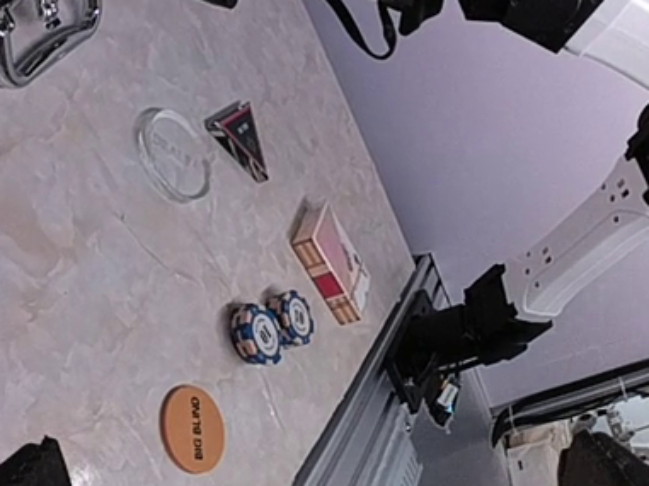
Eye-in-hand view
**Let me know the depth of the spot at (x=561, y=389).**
85.9 centimeters.

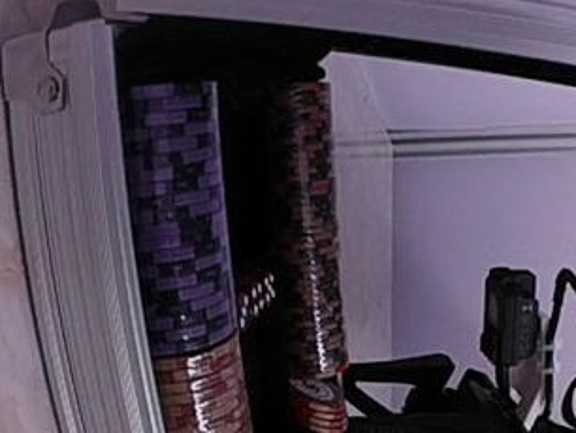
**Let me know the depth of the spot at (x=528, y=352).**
35.9 centimeters.

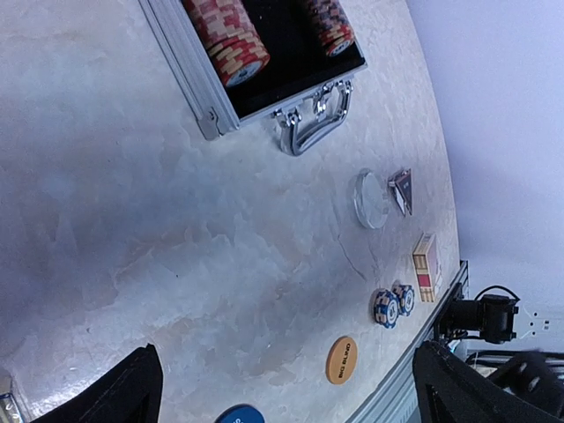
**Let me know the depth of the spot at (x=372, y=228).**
32.5 centimeters.

